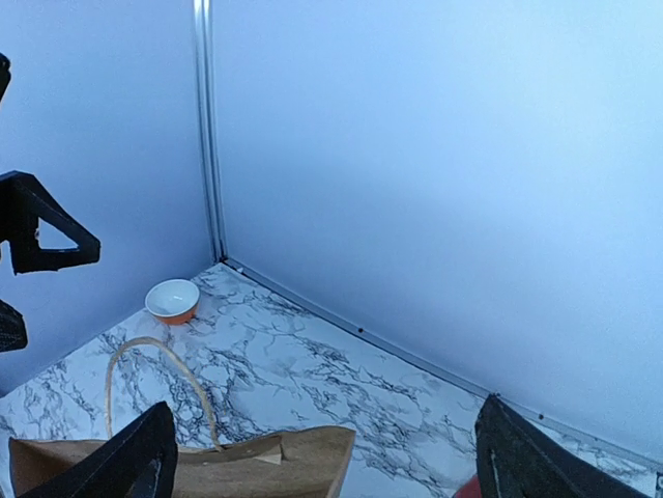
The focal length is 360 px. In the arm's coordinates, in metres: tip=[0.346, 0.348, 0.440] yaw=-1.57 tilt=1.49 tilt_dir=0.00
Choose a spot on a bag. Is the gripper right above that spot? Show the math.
Bag: pixel (303, 464)
Spot straight below the gripper: below the picture
Offset right in the picture: about -0.011 m
Offset up in the picture: about 0.066 m
Picture right, in the arm's axes = (cos(yaw), sin(yaw)) = (cos(-1.57), sin(-1.57)) = (0.001, -1.000)
Picture up, in the arm's axes = (-sin(yaw), cos(yaw)) = (1.000, 0.001)
Move = offset right * picture right + offset up * picture up = -0.011 * (0.001, -1.000) + 0.066 * (1.000, 0.001) = (0.066, 0.011) m
Goal = tip + move = (0.346, 0.348) + (0.066, 0.011) = (0.412, 0.359) m
Distance to move = sqrt(0.066^2 + 0.011^2) = 0.067 m
Lined up (within 0.02 m)? 0.067 >= 0.02, so no
